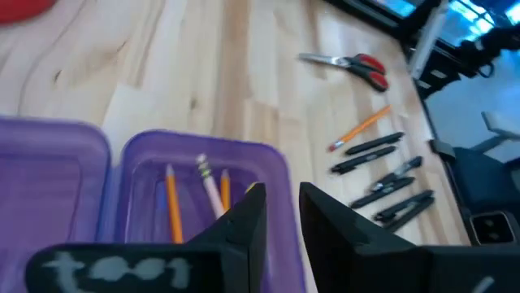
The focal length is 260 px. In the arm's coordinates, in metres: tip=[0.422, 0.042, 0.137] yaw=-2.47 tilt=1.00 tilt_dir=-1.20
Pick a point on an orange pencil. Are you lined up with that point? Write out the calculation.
Orange pencil: pixel (385, 110)
Going straight down, the gripper lands at: (203, 256)
Error right in the image ≈ 0.272 m
Error up in the image ≈ 0.251 m
Image right, in the arm's axes = (cos(yaw), sin(yaw)) = (cos(-2.47), sin(-2.47)) = (-0.783, -0.622)
Image up, in the arm's axes = (-sin(yaw), cos(yaw)) = (0.622, -0.783)
Move = error right × image right + error up × image up = 0.272 × (-0.783, -0.622) + 0.251 × (0.622, -0.783) = (-0.057, -0.366) m
Target = tip + move = (0.422, 0.042) + (-0.057, -0.366) = (0.365, -0.324) m
Length of the move = √((-0.057)² + (-0.366)²) = 0.370 m
Lined up (within 0.02 m)? 0.370 ≥ 0.02, so no
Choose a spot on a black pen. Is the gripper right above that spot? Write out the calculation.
Black pen: pixel (405, 181)
Going straight down, the gripper lands at: (203, 256)
Error right in the image ≈ 0.270 m
Error up in the image ≈ 0.121 m
Image right, in the arm's axes = (cos(yaw), sin(yaw)) = (cos(-2.47), sin(-2.47)) = (-0.783, -0.622)
Image up, in the arm's axes = (-sin(yaw), cos(yaw)) = (0.622, -0.783)
Move = error right × image right + error up × image up = 0.270 × (-0.783, -0.622) + 0.121 × (0.622, -0.783) = (-0.136, -0.263) m
Target = tip + move = (0.422, 0.042) + (-0.136, -0.263) = (0.286, -0.221) m
Length of the move = √((-0.136)² + (-0.263)²) = 0.296 m
Lined up (within 0.02 m)? 0.296 ≥ 0.02, so no
